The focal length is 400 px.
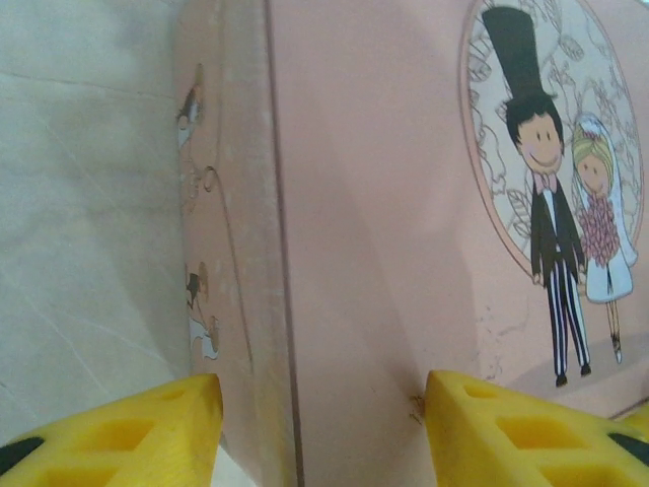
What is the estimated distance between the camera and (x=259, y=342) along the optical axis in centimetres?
8.6

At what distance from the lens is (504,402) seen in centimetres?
7.4

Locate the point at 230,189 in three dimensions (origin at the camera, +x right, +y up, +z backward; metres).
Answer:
(-0.021, 0.014, -0.097)

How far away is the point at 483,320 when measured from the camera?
0.356 ft

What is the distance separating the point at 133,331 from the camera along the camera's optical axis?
0.140 m

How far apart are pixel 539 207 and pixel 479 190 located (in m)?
0.029

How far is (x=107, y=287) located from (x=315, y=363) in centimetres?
9.3

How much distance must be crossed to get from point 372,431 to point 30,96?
5.82 inches

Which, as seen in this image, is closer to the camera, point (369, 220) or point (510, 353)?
point (369, 220)

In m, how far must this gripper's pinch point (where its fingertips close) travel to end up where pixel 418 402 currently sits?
0.023

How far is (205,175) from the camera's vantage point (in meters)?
0.118

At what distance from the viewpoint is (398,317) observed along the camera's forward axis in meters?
0.093

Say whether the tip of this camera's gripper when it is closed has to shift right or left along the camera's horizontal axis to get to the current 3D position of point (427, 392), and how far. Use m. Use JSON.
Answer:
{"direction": "right", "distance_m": 0.024}

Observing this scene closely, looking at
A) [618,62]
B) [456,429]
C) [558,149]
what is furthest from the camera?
[618,62]

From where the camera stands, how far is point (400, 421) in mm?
91

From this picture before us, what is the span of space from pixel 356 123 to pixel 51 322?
115mm

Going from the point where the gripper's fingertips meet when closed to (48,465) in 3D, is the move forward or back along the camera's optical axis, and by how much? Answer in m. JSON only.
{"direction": "back", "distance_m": 0.036}

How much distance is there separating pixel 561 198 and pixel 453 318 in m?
0.066

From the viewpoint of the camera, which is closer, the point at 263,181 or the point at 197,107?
the point at 263,181

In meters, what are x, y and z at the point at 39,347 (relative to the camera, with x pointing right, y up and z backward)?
(-0.089, -0.033, -0.126)

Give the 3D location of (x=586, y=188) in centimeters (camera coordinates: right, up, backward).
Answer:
(9.6, 2.0, -14.1)

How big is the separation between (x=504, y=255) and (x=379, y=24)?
0.234 feet

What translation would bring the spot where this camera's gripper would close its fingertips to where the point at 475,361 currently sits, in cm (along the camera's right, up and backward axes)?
(4.1, 0.4, -1.3)

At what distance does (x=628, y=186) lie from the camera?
0.513 feet

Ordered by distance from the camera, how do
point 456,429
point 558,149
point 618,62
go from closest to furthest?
point 456,429
point 558,149
point 618,62

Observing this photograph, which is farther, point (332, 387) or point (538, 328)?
point (538, 328)

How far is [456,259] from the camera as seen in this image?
10.5cm
